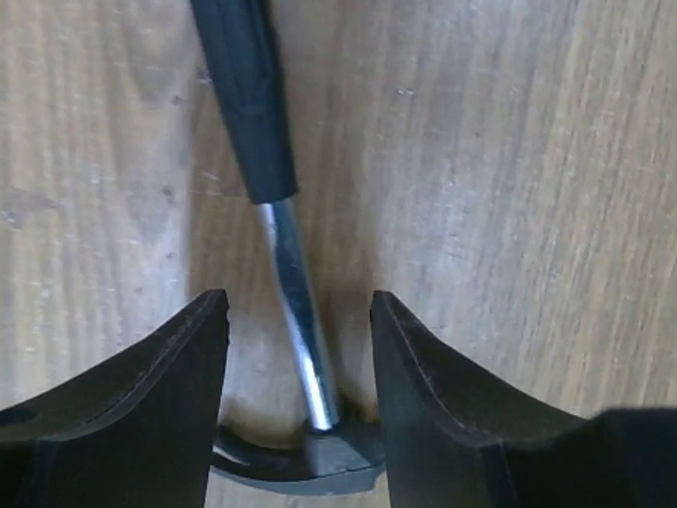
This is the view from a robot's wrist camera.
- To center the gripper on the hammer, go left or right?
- right
